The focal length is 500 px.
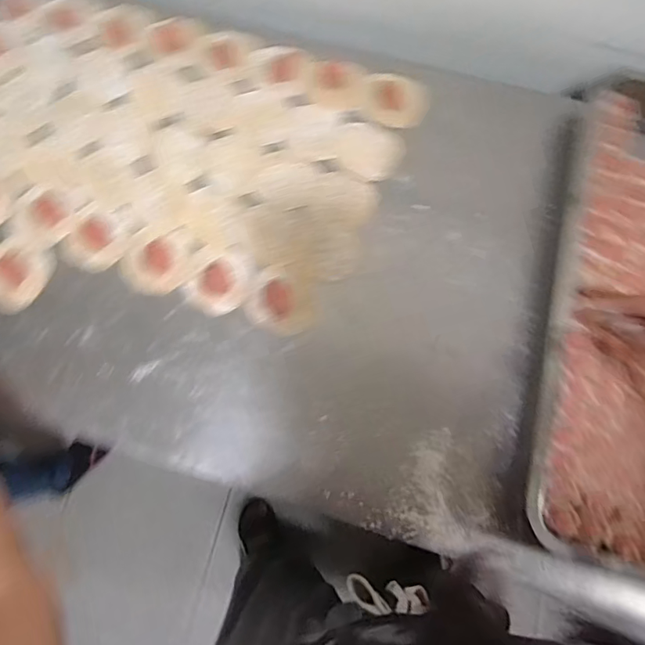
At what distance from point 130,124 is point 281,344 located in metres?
0.36

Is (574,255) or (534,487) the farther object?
(574,255)

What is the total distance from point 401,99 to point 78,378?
0.54 metres

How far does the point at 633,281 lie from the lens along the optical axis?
602 millimetres

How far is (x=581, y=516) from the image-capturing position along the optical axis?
53.7 centimetres

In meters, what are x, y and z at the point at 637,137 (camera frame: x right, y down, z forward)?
(0.385, -0.233, 0.664)

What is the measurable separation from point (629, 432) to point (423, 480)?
0.22 metres

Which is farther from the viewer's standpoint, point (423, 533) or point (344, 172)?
point (344, 172)

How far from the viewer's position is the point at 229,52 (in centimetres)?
66.7

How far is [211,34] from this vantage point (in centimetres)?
67.6

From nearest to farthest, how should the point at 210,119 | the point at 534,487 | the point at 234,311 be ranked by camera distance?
the point at 534,487, the point at 234,311, the point at 210,119

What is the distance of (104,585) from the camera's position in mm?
1149

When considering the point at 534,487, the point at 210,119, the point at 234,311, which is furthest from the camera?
the point at 210,119

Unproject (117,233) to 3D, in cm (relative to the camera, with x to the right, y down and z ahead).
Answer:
(-25.9, -11.1, 58.5)

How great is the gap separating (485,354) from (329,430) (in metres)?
0.20

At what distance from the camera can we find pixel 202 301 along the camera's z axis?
1.902 ft

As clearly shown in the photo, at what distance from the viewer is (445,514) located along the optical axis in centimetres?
55.1

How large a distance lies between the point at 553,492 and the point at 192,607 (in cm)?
100.5

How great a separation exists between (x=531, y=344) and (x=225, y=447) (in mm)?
368

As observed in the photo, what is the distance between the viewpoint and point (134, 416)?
1.755 ft

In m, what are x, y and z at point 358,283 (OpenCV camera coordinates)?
(0.037, -0.048, 0.604)

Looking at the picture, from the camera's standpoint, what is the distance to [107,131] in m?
0.62

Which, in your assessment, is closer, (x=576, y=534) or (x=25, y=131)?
(x=576, y=534)
